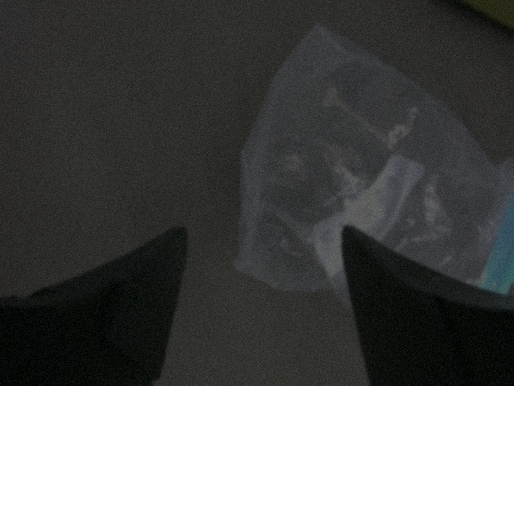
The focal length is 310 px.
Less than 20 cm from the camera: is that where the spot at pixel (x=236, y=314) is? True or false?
False
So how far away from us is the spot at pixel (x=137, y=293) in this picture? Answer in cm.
Roughly 9.2 cm
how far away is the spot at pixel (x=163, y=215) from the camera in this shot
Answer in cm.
Roughly 27.2 cm
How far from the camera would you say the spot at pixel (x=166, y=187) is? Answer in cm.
Roughly 27.4 cm
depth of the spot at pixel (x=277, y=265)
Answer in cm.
Roughly 25.3 cm
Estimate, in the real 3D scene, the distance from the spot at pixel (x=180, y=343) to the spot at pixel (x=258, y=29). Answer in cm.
Roughly 29.5 cm
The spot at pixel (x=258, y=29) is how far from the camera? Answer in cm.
Roughly 29.9 cm
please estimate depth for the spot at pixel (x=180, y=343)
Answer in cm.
Roughly 26.7 cm
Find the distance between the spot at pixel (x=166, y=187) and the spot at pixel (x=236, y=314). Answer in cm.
Roughly 12.7 cm
